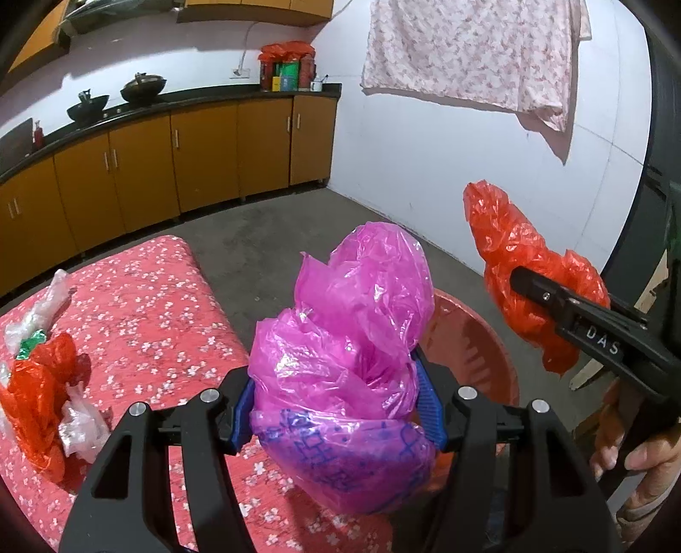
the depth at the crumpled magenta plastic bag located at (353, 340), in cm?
approximately 8.9 centimetres
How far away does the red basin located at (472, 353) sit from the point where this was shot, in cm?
approximately 30.9 centimetres
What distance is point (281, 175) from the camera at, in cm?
approximately 171.8 centimetres
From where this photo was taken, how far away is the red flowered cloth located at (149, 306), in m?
approximately 0.269 metres
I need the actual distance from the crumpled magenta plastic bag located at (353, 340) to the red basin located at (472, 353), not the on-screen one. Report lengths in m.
approximately 0.292 metres
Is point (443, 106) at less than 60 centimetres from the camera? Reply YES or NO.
NO
